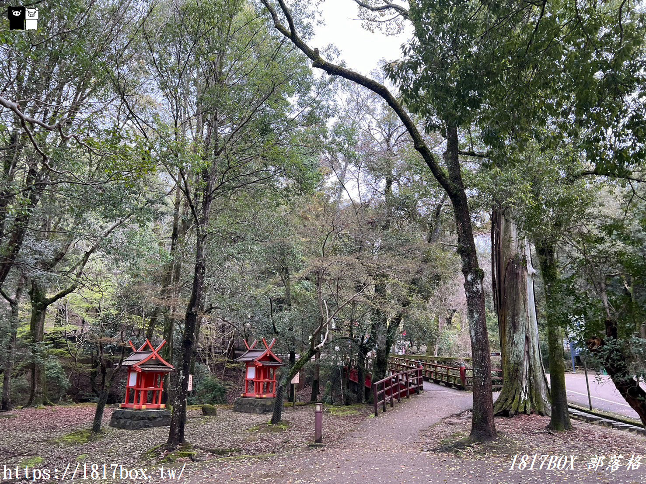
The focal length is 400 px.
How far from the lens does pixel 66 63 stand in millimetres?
7699

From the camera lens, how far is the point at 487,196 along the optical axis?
1002 cm

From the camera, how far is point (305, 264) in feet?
50.1

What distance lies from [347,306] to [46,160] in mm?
11421

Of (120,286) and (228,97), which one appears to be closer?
(228,97)

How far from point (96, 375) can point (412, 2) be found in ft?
78.7

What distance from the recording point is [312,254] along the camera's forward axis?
53.2ft

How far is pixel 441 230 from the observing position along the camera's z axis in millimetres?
16828

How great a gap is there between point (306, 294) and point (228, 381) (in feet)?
36.2

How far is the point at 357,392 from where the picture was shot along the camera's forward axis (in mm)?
16844

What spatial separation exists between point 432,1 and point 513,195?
4.99m

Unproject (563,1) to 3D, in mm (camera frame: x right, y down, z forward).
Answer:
(3469, -3466, 5746)

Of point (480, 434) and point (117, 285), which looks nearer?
point (480, 434)

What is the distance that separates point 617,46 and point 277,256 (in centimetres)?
1214

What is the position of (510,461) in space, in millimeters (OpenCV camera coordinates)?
(2812, 3308, 5996)

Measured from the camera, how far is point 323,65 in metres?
7.76

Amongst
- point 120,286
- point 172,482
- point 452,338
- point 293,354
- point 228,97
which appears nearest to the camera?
point 172,482

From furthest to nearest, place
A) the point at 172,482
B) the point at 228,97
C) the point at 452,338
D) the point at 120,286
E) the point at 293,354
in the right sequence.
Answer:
the point at 452,338, the point at 293,354, the point at 120,286, the point at 228,97, the point at 172,482

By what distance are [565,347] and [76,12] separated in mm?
33756

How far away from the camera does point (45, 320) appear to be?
19625 mm

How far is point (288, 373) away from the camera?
38.5ft

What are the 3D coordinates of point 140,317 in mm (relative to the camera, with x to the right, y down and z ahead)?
(-7461, 3086, 16328)

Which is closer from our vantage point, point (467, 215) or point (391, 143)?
point (467, 215)
